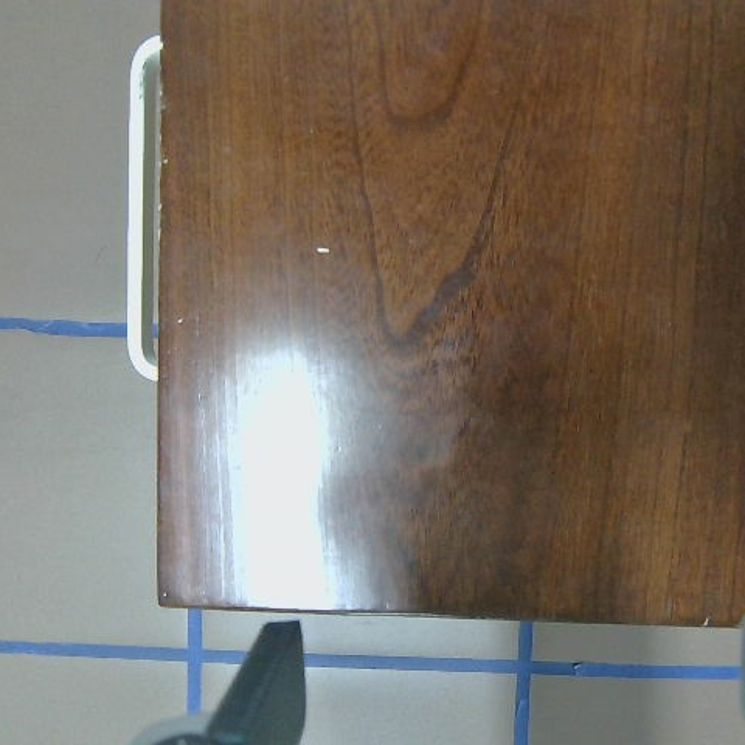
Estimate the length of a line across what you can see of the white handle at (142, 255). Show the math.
Real size ≈ 16.6 cm
Endpoints: (141, 374), (145, 42)
Size in the image = √((145 - 141)² + (374 - 42)²) = 332 px
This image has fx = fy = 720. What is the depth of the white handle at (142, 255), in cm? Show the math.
Depth = focal length · real size / size in the image = 720 · 16.6 / 332 = 36.0 cm
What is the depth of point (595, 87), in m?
0.29
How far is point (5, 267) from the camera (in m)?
0.51
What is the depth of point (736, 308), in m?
0.29
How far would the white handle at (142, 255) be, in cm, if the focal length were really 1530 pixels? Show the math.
Depth = focal length · real size / size in the image = 1530 · 16.6 / 332 = 76.5 cm
